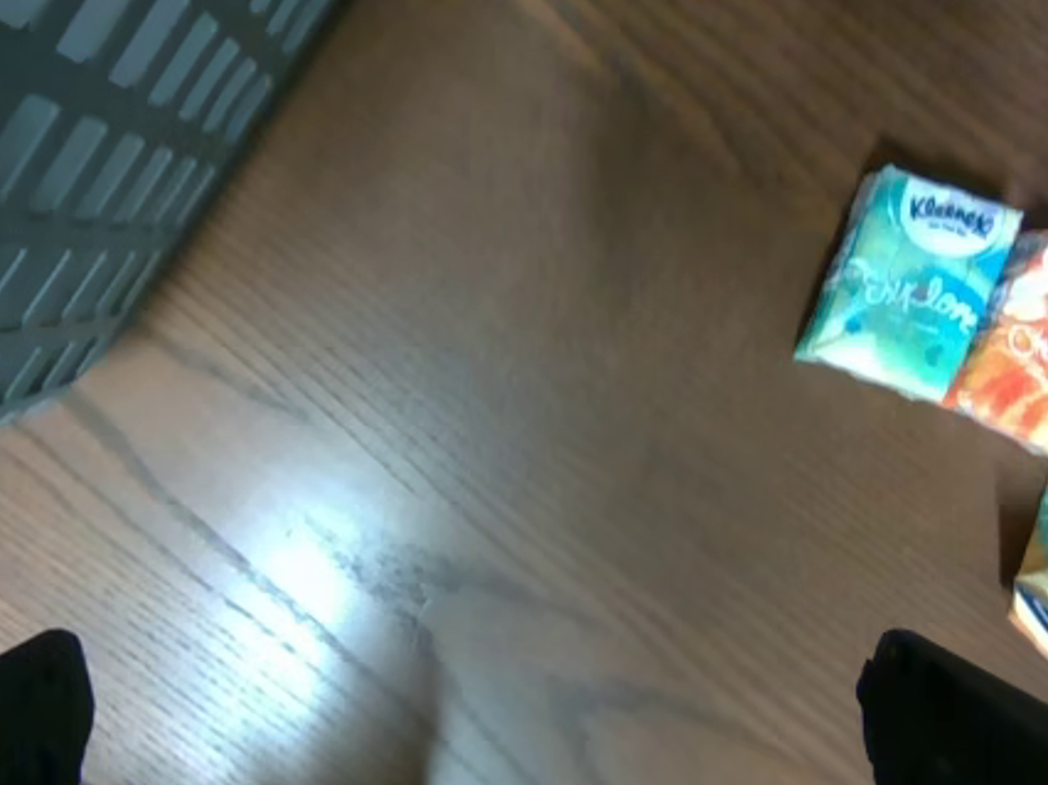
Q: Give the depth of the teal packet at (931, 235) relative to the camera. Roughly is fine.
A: 28 centimeters.
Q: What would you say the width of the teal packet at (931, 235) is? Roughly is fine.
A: 5 centimeters.
